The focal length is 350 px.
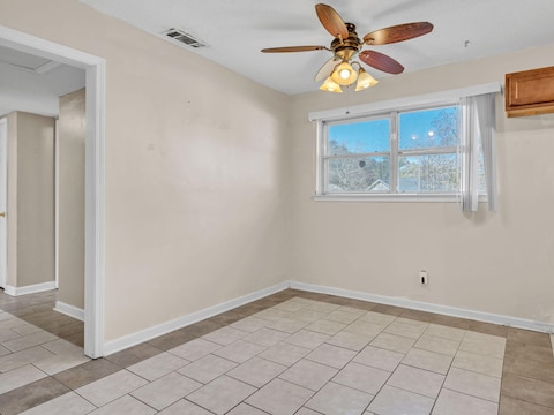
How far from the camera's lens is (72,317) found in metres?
3.83

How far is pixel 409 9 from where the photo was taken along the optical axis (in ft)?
8.30

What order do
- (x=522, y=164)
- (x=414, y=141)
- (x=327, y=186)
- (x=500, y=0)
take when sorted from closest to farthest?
(x=500, y=0) < (x=522, y=164) < (x=414, y=141) < (x=327, y=186)

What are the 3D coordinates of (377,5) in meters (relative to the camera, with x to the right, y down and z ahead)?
(0.75, -1.50, 2.49)

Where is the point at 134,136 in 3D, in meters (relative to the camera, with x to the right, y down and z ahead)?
(-1.19, -0.60, 3.05)

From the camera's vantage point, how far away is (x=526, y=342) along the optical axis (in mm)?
2776

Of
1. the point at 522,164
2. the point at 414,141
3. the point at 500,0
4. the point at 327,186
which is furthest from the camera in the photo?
the point at 327,186

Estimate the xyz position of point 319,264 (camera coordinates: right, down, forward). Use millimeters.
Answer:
(573, 758, 4544)

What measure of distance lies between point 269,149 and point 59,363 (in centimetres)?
303

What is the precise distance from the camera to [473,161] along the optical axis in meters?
3.27

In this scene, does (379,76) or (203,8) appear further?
(379,76)

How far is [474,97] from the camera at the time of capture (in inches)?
129

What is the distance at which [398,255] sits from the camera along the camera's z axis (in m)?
3.87

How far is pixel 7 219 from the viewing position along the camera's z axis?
4.97 meters

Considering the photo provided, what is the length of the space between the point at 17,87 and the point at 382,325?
453cm

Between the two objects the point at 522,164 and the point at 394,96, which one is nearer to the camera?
the point at 522,164

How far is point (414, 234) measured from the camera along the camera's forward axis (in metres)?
3.75

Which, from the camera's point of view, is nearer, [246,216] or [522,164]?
[522,164]

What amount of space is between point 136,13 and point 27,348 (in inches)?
112

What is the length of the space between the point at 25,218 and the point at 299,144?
374 centimetres

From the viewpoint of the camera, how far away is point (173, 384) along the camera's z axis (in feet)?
7.77

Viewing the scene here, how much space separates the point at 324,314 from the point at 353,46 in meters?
2.62

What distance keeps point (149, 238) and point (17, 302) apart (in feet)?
8.11
